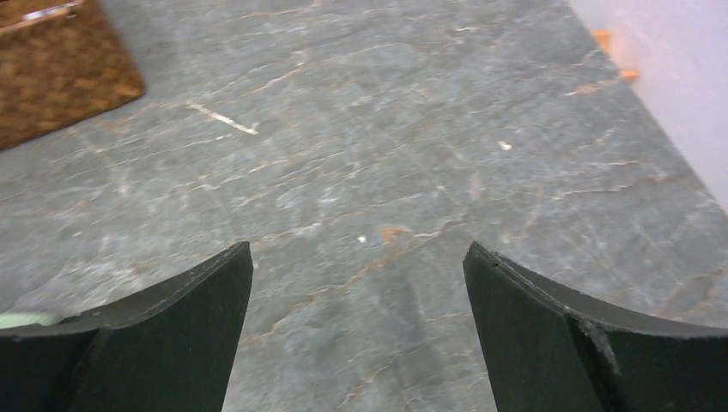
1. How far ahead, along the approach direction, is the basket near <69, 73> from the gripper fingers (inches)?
Approximately 6.1 inches.
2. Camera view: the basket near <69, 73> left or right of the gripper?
Going by the photo, left.
